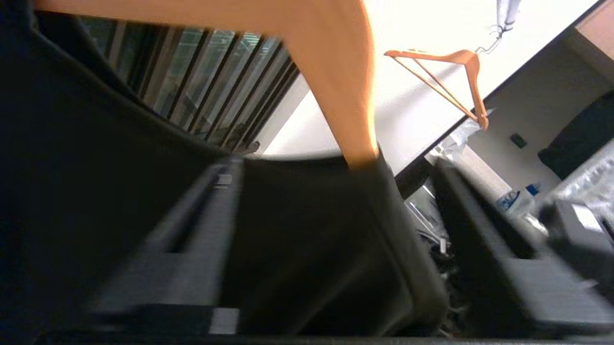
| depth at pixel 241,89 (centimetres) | 127 |
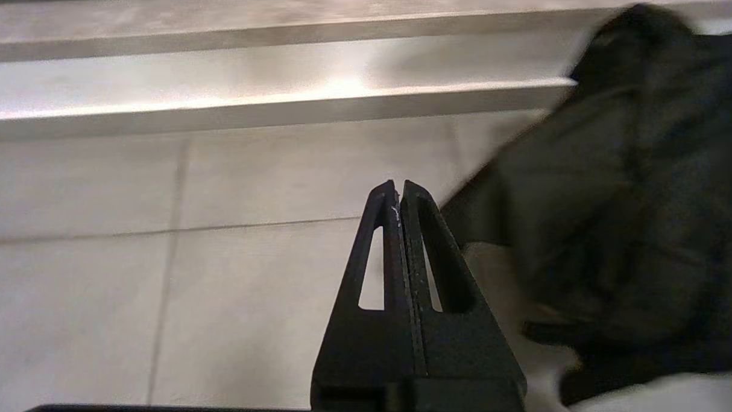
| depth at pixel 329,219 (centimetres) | 79 |
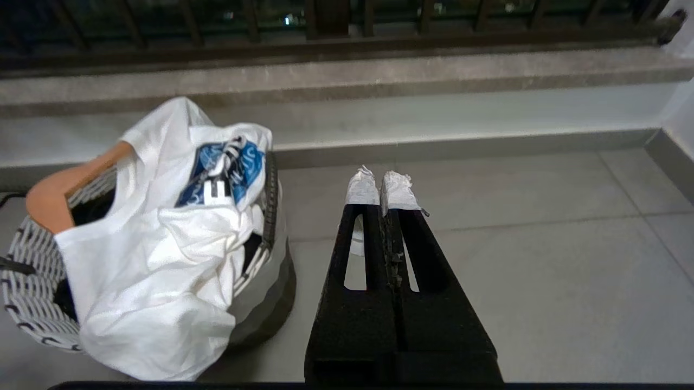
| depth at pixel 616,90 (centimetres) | 87 |
